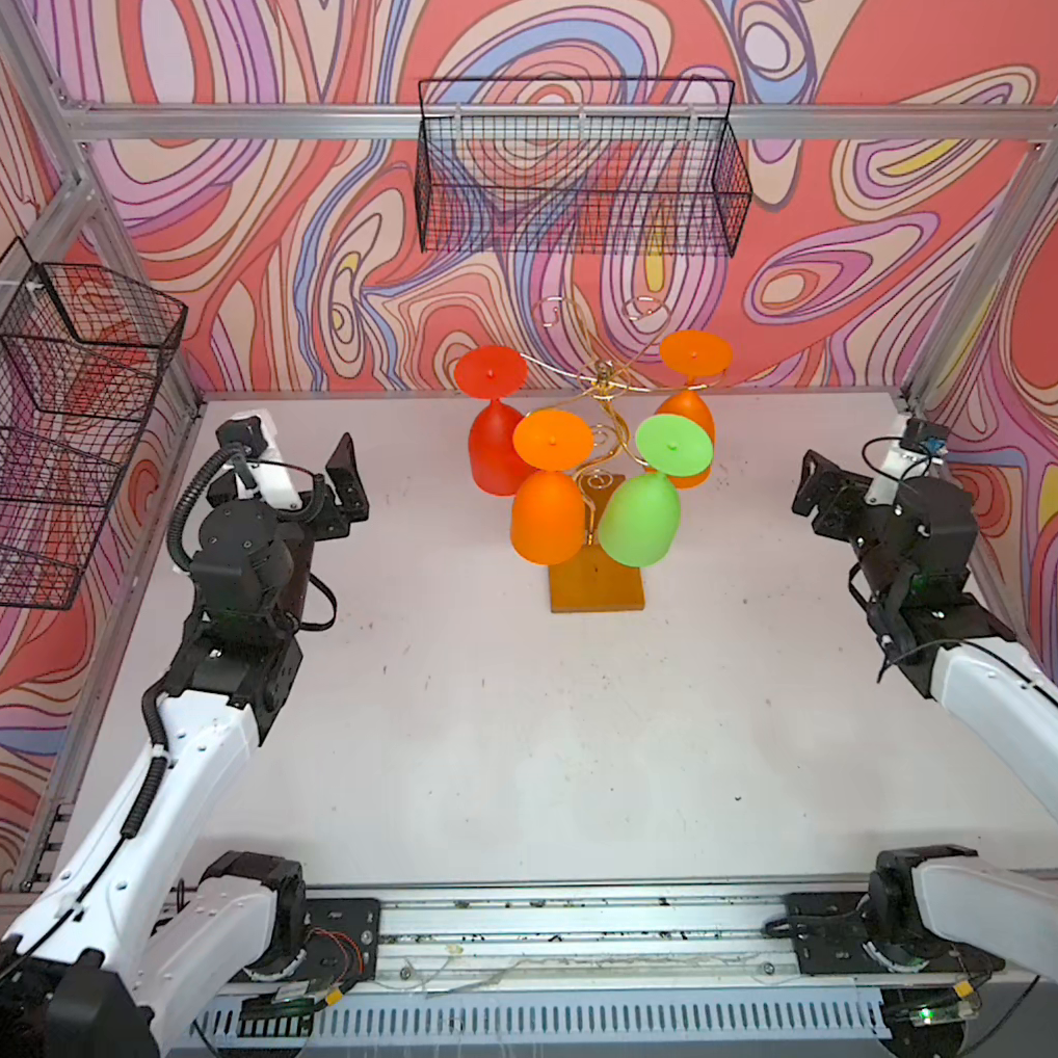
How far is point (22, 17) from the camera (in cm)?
82.7
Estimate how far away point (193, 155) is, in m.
0.970
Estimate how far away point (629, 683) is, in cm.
92.4
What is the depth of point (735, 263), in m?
1.130
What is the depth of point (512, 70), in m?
0.914
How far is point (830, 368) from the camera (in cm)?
127.6
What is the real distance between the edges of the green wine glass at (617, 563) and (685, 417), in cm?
18.5
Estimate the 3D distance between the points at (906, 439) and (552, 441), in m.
0.338
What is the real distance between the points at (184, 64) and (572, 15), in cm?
45.2
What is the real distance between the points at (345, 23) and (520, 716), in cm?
82.6
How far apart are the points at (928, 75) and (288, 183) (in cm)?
81.2
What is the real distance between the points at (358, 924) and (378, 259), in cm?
82.7
